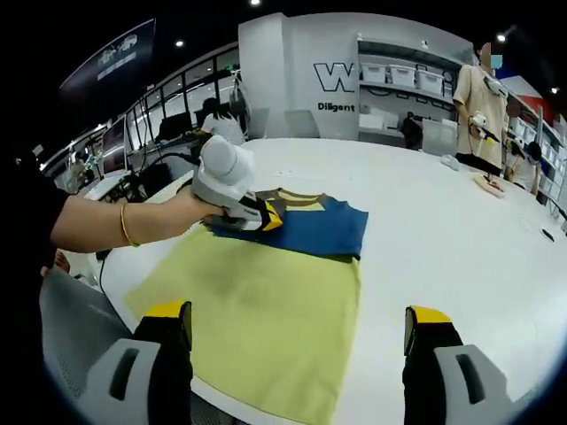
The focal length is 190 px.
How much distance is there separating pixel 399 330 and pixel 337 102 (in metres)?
2.735

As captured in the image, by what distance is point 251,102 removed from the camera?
2.189 metres

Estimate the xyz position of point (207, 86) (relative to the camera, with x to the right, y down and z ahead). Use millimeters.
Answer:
(-1788, -2812, 2805)

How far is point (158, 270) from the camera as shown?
0.929 ft

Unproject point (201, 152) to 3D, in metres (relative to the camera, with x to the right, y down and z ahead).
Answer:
(-0.102, -0.076, 0.177)

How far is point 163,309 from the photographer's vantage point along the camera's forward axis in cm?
7.7

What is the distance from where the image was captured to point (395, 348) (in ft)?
0.530

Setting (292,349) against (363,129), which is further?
(363,129)

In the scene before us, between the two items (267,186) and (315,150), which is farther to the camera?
(315,150)

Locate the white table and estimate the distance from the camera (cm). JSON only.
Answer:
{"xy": [443, 238], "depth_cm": 29.9}

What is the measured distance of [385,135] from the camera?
1731mm

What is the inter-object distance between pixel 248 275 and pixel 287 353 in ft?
0.446

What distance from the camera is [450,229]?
0.317m

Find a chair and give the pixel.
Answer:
[81, 328]

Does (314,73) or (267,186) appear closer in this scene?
(267,186)

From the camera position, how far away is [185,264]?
29.8 centimetres

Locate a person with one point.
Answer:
(478,106)

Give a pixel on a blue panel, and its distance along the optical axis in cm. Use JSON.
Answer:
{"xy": [319, 228], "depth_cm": 35.1}

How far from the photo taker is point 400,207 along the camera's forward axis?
401mm

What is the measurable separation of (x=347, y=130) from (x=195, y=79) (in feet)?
11.252

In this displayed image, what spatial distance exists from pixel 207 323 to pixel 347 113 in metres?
2.752
